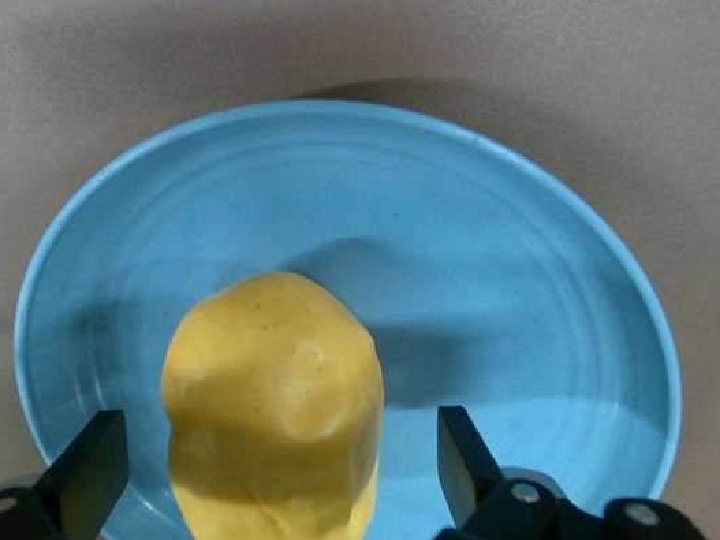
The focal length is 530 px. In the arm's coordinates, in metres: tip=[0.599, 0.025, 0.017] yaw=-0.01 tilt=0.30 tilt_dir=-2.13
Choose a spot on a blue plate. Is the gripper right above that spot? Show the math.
Blue plate: at (533, 278)
Spot straight below the gripper: (282, 418)
Offset right in the image ~ 0.072 m
Offset up in the image ~ 0.047 m
Image right, in the arm's axes = (cos(yaw), sin(yaw)) = (cos(-0.01), sin(-0.01)) = (1.000, -0.010)
Image up, in the arm's axes = (-sin(yaw), cos(yaw)) = (0.010, 1.000)
Move = offset right * image right + offset up * image up = 0.072 * (1.000, -0.010) + 0.047 * (0.010, 1.000) = (0.072, 0.046) m
New position = tip + move = (0.599, 0.025) + (0.072, 0.046) = (0.671, 0.071) m
Length of the move = sqrt(0.072**2 + 0.046**2) = 0.085 m
Lined up (within 0.02 m)? 0.085 >= 0.02, so no
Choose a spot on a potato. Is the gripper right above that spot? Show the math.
Potato: at (272, 414)
Spot straight below the gripper: (282, 418)
Offset right in the image ~ 0.005 m
Offset up in the image ~ 0.027 m
Image right, in the arm's axes = (cos(yaw), sin(yaw)) = (cos(-0.01), sin(-0.01)) = (1.000, -0.010)
Image up, in the arm's axes = (-sin(yaw), cos(yaw)) = (0.010, 1.000)
Move = offset right * image right + offset up * image up = 0.005 * (1.000, -0.010) + 0.027 * (0.010, 1.000) = (0.005, 0.027) m
New position = tip + move = (0.599, 0.025) + (0.005, 0.027) = (0.604, 0.052) m
Length of the move = sqrt(0.005**2 + 0.027**2) = 0.027 m
Lined up (within 0.02 m)? 0.027 >= 0.02, so no
